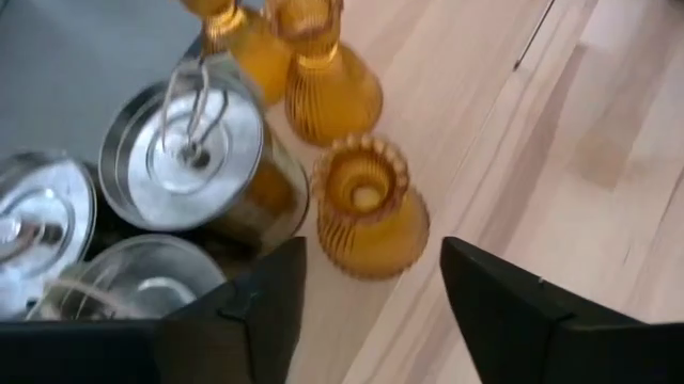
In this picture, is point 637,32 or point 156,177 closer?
point 156,177

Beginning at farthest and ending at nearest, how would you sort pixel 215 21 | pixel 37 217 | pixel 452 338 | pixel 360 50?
pixel 452 338, pixel 360 50, pixel 215 21, pixel 37 217

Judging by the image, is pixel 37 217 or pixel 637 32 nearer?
pixel 37 217

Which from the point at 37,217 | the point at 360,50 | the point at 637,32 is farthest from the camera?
the point at 637,32

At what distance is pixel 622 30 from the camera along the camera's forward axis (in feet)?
1.284

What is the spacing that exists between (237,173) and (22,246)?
95mm

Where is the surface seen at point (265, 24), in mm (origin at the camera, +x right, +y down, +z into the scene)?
(-53, -115, 231)

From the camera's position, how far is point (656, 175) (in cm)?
34.2

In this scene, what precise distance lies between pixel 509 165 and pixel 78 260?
0.366 metres

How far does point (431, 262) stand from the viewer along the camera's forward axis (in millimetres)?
347

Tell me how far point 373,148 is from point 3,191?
0.546 feet

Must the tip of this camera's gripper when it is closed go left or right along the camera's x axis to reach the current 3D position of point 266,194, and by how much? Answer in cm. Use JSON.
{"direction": "left", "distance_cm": 4.7}

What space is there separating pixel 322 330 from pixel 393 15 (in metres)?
0.230

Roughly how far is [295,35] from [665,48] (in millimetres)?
439

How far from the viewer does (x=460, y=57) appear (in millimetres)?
244

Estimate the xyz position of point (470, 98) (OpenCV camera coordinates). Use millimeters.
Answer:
(85, -66, 234)

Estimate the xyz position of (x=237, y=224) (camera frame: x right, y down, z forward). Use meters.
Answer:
(-0.049, 0.013, 0.160)

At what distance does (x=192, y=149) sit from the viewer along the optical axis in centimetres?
15.5

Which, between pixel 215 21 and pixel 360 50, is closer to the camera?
pixel 215 21

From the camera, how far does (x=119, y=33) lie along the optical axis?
1.624 metres

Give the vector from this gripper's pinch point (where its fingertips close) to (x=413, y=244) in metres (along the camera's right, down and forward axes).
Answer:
(0.029, 0.009, 0.088)

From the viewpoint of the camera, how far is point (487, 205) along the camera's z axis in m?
0.356

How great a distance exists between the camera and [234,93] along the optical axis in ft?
0.525

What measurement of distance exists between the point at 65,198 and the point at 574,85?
0.459 meters

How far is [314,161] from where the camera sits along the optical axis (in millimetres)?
236

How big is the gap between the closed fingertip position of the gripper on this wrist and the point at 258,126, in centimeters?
8.0

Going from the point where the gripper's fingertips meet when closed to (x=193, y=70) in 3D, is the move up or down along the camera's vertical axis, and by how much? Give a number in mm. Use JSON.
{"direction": "up", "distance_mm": 77}
